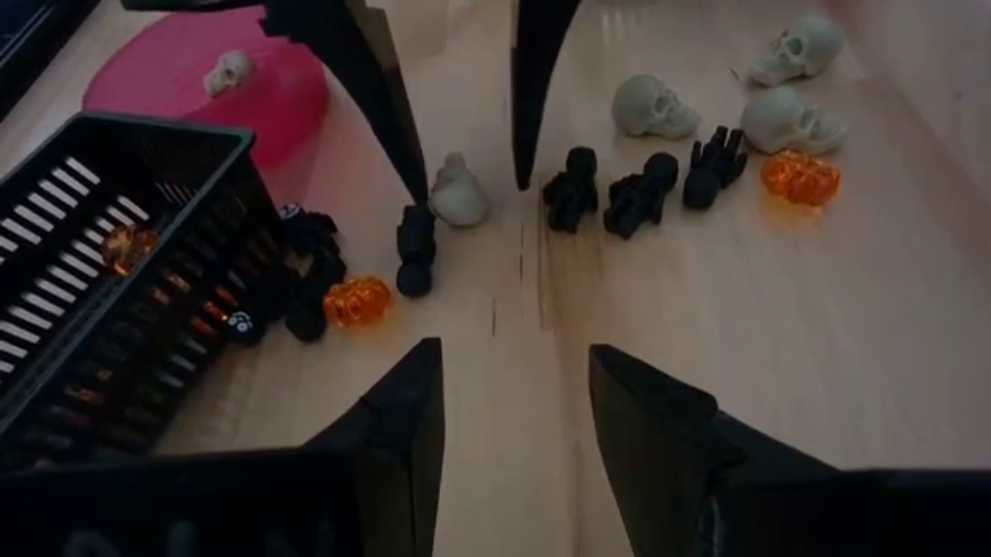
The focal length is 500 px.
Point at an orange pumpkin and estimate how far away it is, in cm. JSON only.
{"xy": [799, 177], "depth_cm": 16.4}
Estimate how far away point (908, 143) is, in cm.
17.2
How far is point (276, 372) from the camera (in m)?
0.182
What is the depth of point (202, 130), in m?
0.182
